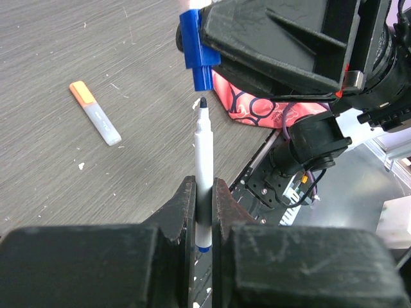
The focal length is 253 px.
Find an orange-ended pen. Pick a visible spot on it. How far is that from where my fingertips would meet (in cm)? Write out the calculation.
Where the fingertips would meet: at (201, 183), depth ≈ 14.9 cm
Orange-ended pen: at (97, 114), depth ≈ 38.6 cm
Forward = object depth - fingertip depth = 38.6 - 14.9 = 23.7 cm
Right of the fingertips ≈ -16.5 cm
Down from the fingertips ≈ -7.9 cm
Total distance = √(forward² + right² + down²) = √(23.7² + (-16.5)² + (-7.9)²) = 29.9 cm
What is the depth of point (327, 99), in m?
0.150
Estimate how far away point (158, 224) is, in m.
0.080
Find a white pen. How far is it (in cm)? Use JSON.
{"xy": [204, 154], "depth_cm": 12.2}
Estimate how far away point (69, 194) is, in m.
0.342
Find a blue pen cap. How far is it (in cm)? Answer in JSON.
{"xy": [198, 51], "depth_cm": 10.4}
